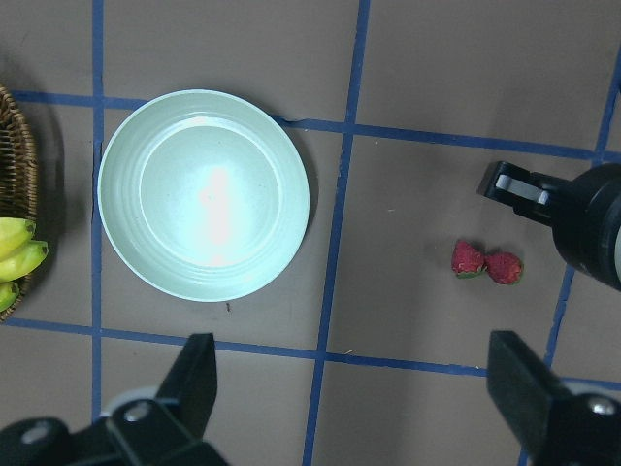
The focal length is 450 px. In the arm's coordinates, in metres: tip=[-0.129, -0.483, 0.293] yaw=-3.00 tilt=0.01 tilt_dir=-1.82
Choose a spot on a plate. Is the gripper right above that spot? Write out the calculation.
Plate: at (204, 184)
Where the gripper would land: (336, 211)
Offset right in the picture: about -0.128 m
Offset up in the picture: about 0.029 m
Picture right, in the arm's axes = (cos(yaw), sin(yaw)) = (cos(-3.00), sin(-3.00)) = (-0.990, -0.141)
Picture up, in the arm's axes = (-sin(yaw), cos(yaw)) = (0.141, -0.990)
Move = offset right * picture right + offset up * picture up = -0.128 * (-0.990, -0.141) + 0.029 * (0.141, -0.990) = (0.131, -0.011) m
Target = tip + move = (-0.129, -0.483) + (0.131, -0.011) = (0.002, -0.494) m
Length of the move = sqrt(0.131^2 + (-0.011)^2) = 0.131 m
Lined up (within 0.02 m)? 0.131 >= 0.02, so no
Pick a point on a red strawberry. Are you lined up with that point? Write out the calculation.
Red strawberry: at (469, 259)
Where the gripper would land: (336, 211)
Offset right in the picture: about 0.125 m
Offset up in the picture: about -0.045 m
Picture right, in the arm's axes = (cos(yaw), sin(yaw)) = (cos(-3.00), sin(-3.00)) = (-0.990, -0.141)
Picture up, in the arm's axes = (-sin(yaw), cos(yaw)) = (0.141, -0.990)
Move = offset right * picture right + offset up * picture up = 0.125 * (-0.990, -0.141) + (-0.045) * (0.141, -0.990) = (-0.130, 0.027) m
Target = tip + move = (-0.129, -0.483) + (-0.130, 0.027) = (-0.259, -0.456) m
Length of the move = sqrt((-0.130)^2 + 0.027^2) = 0.133 m
Lined up (within 0.02 m)? 0.133 >= 0.02, so no
